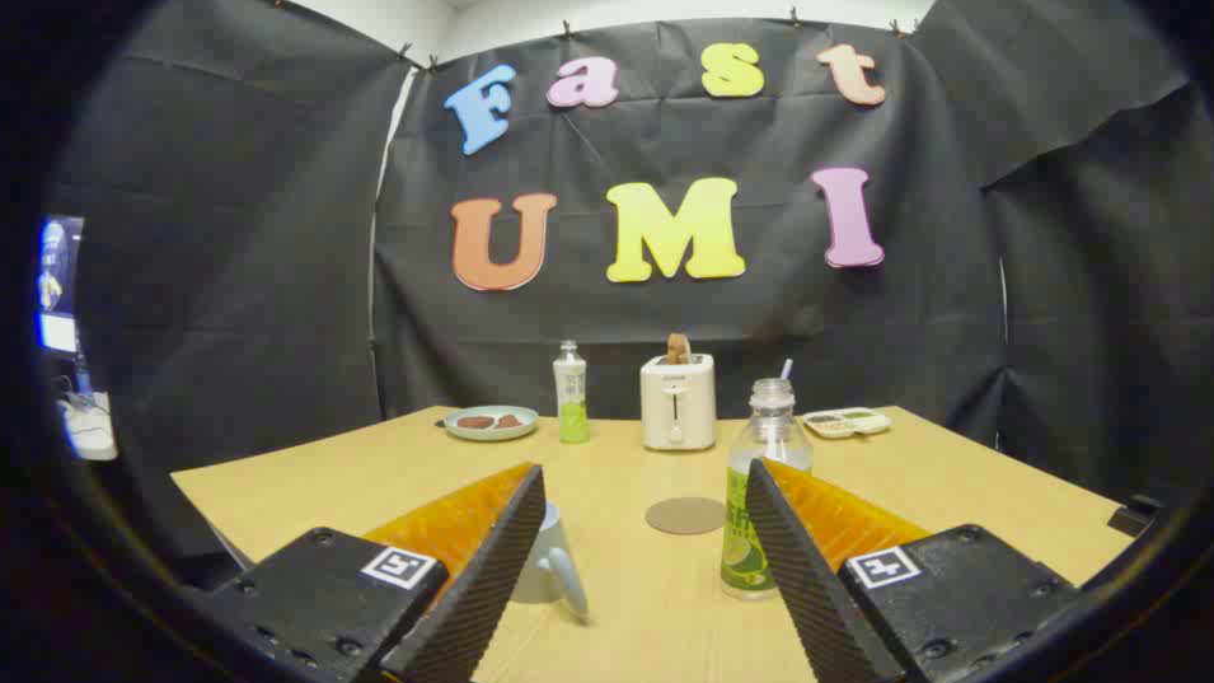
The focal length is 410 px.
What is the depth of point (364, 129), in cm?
95.4
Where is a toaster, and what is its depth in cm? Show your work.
Location: (679, 402)
Edge pixels: (640, 404), (715, 400)
Size in the image = √((715 - 640)² + (404 - 400)²) = 75 px
Real size ≈ 12.4 cm
Depth = focal length × real size / size in the image = 410 × 12.4 / 75 = 67.8 cm
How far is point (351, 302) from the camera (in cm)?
94.2
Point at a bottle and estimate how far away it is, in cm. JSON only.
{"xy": [745, 547], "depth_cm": 23.2}
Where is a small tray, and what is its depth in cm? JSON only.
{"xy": [845, 422], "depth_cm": 66.6}
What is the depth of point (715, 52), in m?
1.040
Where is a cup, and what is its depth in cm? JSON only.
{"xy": [552, 569], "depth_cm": 20.6}
